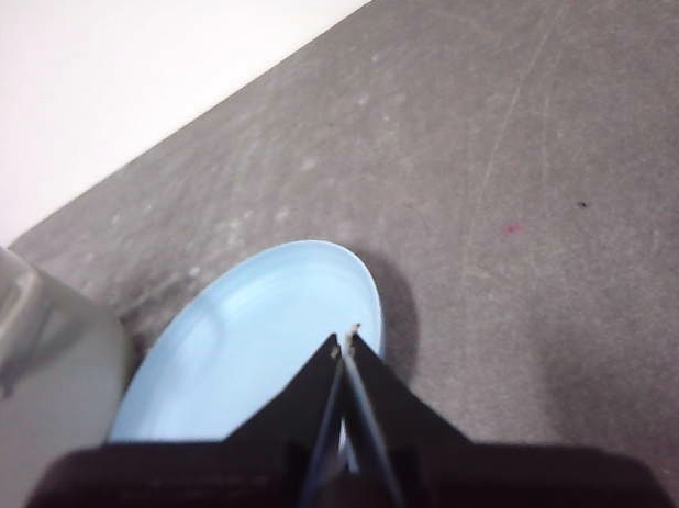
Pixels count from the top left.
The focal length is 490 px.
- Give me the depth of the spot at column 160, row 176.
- The camera is 28.0 inches from the spot at column 160, row 176.
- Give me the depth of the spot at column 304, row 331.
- The camera is 12.4 inches from the spot at column 304, row 331.
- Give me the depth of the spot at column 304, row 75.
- The camera is 25.2 inches from the spot at column 304, row 75.
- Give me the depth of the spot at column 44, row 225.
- The camera is 36.5 inches from the spot at column 44, row 225.
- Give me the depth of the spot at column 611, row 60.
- The camera is 12.4 inches from the spot at column 611, row 60.
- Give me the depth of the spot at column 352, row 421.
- The camera is 4.1 inches from the spot at column 352, row 421.
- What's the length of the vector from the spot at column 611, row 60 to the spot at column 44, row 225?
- About 37.3 inches.
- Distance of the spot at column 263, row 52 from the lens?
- The depth is 29.2 inches.
